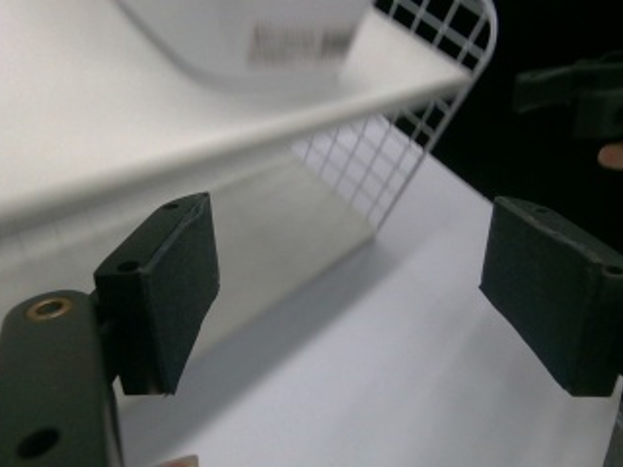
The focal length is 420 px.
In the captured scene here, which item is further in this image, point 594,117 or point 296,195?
point 296,195

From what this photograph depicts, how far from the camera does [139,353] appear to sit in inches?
3.08

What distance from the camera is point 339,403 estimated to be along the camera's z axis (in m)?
0.342

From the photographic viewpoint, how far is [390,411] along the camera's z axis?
35.1 centimetres

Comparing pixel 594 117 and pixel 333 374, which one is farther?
pixel 333 374

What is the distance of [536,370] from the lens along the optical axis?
43.8 centimetres

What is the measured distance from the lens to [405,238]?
1.692 ft

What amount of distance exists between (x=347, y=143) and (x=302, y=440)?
424mm

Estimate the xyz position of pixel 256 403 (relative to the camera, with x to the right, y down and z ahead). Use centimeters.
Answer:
(-4.2, 12.9, 32.0)

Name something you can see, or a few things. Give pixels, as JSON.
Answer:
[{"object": "box", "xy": [242, 30]}]

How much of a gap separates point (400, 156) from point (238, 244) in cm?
34.6

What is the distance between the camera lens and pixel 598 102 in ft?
0.803

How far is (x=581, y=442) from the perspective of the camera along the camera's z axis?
39.2cm

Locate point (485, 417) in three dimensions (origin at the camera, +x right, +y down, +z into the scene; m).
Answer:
(0.159, 0.167, 0.378)

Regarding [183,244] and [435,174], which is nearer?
[183,244]

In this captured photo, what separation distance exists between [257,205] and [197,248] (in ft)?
1.150

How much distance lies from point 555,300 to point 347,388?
294 millimetres

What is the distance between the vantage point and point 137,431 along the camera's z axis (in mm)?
282
